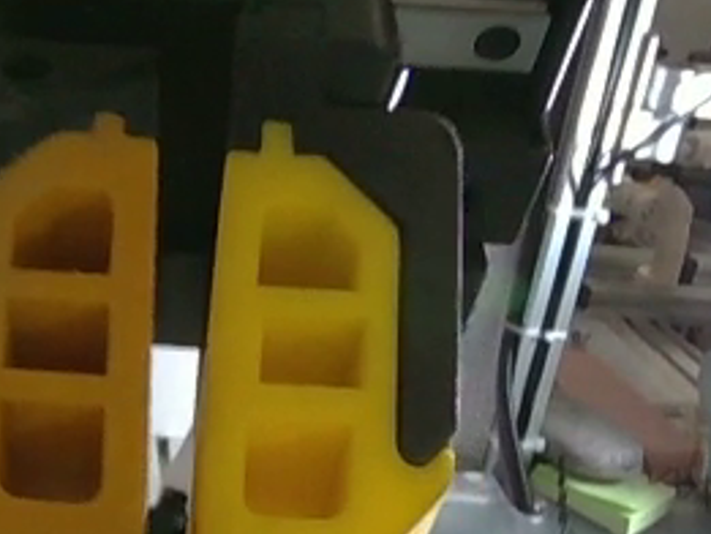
Operator: How far from the camera would you say point column 396, row 50 is?
Robot: around 12.6cm
Operator: How far from the camera would you say point column 80, row 74 is?
Robot: around 12.3cm
Operator: How far from the camera would you say point column 58, row 148 is?
Robot: around 11.3cm
Operator: How far from the camera would you say point column 573, row 134 is?
Robot: around 72.4cm
Operator: How far from the camera would you say point column 202, row 260 is?
Robot: around 15.4cm
Operator: How far from the camera would you say point column 426, row 151 is?
Robot: around 12.2cm
